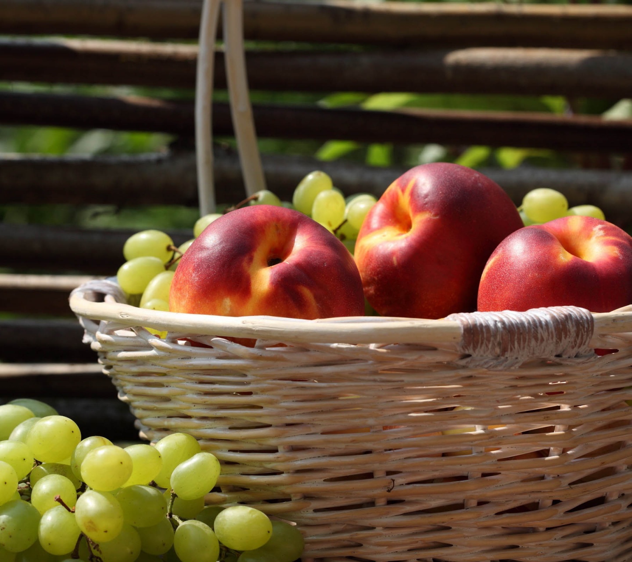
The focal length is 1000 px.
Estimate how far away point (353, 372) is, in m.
0.32
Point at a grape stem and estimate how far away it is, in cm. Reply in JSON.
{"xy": [170, 511], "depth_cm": 35.1}
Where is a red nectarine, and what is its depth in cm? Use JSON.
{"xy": [268, 269], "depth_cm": 36.6}
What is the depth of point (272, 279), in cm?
36.0
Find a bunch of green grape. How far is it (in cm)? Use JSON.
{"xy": [164, 256], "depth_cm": 46.1}
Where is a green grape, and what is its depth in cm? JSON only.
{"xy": [242, 527], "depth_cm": 32.9}
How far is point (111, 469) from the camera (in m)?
0.32
